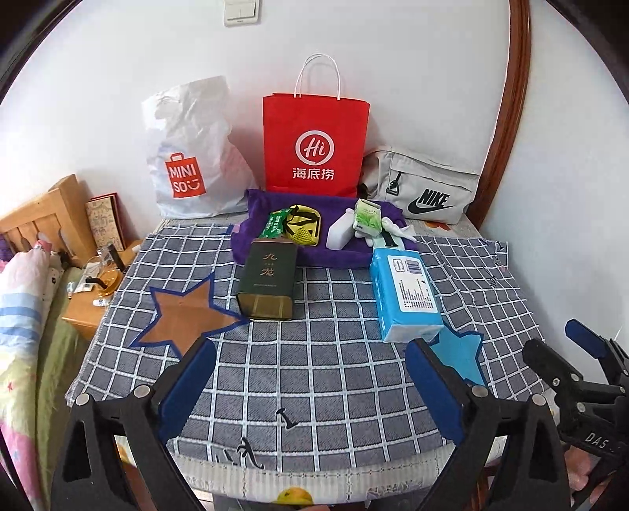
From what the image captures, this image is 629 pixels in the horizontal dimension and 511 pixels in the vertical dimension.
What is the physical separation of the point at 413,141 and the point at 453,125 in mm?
151

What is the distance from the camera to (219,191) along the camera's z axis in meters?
0.471

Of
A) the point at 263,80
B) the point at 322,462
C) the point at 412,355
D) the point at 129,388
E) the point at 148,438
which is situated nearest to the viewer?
the point at 148,438

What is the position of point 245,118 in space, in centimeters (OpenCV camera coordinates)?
(-17.0, -40.0, 51.7)

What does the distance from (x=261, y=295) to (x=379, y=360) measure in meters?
0.191

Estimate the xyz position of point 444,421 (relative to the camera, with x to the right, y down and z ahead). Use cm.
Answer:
(4.8, 5.4, 6.5)

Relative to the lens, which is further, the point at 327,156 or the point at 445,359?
the point at 327,156

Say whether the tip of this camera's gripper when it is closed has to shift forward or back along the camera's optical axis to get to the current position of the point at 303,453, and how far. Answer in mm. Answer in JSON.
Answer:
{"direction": "forward", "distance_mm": 98}

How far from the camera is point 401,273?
14.54 inches

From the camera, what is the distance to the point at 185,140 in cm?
36.7

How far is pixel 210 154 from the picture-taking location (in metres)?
0.401

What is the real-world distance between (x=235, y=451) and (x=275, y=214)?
17.50 inches

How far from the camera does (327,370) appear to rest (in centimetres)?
31.0

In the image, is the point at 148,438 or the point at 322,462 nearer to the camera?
the point at 148,438

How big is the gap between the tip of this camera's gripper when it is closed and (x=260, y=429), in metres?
0.203

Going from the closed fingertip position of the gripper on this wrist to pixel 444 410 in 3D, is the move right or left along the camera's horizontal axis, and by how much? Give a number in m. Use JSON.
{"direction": "right", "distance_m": 0.049}

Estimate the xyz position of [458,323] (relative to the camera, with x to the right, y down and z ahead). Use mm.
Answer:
(266, 90, 370)

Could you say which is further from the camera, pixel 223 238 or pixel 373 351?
pixel 223 238

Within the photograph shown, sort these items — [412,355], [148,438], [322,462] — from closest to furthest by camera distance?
[148,438], [412,355], [322,462]

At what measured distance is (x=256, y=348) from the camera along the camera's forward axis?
0.325 m

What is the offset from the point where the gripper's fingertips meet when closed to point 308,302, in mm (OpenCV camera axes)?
(-4, 12, 263)

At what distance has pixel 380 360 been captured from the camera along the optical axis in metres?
0.322

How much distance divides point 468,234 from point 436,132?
0.320 metres

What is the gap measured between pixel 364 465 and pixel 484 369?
254mm

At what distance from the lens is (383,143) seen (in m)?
0.593

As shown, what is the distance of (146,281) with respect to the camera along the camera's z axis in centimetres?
38.1
